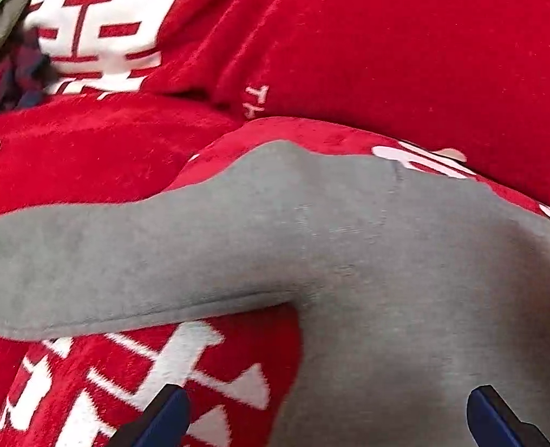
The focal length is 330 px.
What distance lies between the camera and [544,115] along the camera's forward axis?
25.9 cm

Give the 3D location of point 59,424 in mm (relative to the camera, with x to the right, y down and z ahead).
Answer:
(-117, 92, 123)

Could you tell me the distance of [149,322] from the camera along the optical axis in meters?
0.161

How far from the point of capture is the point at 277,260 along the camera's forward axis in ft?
0.596

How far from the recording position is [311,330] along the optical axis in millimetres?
156

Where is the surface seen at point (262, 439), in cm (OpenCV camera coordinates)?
(-0.9, 9.3, 12.4)

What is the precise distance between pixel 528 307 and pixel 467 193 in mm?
133

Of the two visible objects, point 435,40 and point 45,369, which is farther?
point 435,40

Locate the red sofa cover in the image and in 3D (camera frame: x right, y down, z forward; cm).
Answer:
(433, 40), at (14.6, -19.4, 27.6)

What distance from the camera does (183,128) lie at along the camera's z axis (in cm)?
37.3

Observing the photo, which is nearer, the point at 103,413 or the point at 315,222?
the point at 103,413

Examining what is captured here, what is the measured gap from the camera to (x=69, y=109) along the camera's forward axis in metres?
0.356

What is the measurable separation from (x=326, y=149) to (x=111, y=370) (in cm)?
27.1

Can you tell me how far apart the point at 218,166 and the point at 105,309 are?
16.8 centimetres

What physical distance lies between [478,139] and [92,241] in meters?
0.384

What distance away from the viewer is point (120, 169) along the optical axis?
0.297 m

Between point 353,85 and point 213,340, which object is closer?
point 213,340

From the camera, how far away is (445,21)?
26.2cm
